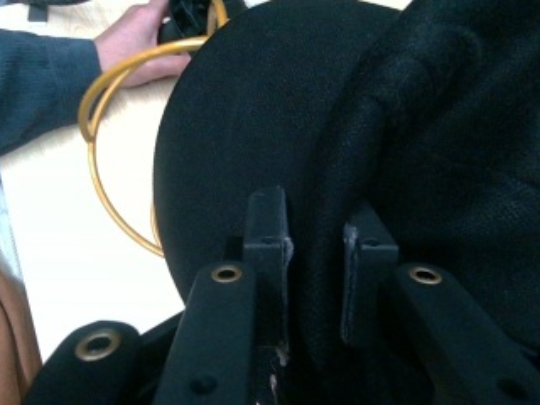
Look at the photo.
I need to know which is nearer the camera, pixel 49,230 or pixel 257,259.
pixel 257,259

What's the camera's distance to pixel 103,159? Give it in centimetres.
39.6

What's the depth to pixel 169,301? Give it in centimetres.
36.0

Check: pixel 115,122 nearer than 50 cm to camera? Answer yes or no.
yes

